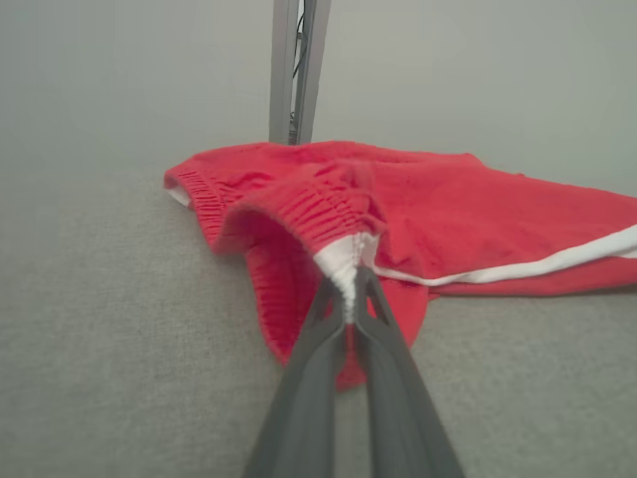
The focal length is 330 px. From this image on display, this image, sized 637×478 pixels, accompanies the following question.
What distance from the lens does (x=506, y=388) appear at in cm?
13.9

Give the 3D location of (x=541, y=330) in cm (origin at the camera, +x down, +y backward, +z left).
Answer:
(5.0, -16.5, -12.1)

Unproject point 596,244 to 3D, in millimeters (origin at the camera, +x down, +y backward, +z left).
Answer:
(4, -186, -176)

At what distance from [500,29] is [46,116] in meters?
0.624

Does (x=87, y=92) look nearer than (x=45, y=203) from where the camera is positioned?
No

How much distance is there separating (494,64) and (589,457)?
21.40 inches

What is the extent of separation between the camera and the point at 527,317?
0.171 m

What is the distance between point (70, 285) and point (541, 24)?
0.643m

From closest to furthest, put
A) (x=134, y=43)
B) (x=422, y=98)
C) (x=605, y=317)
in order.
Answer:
(x=605, y=317)
(x=134, y=43)
(x=422, y=98)

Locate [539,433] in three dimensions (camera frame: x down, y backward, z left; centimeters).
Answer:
(8.2, -12.5, -9.2)

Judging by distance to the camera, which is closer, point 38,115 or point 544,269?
point 544,269

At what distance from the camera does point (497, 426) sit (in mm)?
126

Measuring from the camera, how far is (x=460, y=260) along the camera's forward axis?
17.7cm

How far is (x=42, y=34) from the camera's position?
357 mm

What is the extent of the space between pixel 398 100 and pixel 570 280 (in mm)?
403

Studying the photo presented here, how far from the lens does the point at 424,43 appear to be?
44.7 centimetres

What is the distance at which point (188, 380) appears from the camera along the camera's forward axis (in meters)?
0.132

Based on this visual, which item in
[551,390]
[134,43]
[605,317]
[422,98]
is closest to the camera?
[551,390]

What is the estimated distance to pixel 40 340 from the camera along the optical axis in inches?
5.53

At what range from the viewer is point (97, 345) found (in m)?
0.141

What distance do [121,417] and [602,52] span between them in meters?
0.773

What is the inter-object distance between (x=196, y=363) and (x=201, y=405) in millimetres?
18

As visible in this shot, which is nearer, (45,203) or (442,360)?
(442,360)
